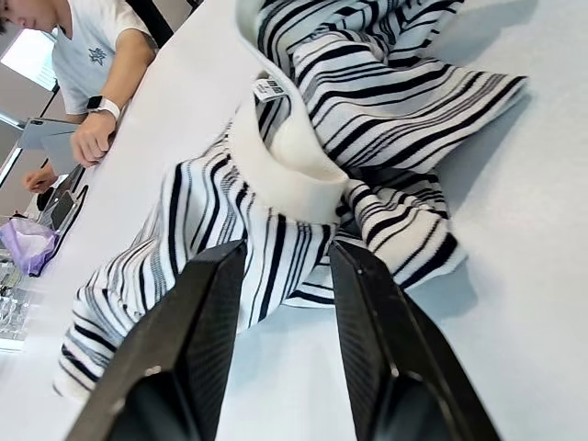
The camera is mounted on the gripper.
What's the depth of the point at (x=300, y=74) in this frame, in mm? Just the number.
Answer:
146
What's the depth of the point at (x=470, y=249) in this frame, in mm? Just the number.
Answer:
114
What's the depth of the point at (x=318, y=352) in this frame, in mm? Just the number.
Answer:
135
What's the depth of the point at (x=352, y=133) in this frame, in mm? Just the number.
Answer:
139
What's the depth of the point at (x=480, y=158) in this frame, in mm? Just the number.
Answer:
126
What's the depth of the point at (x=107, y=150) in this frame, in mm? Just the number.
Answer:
650
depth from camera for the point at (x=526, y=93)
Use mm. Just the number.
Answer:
126
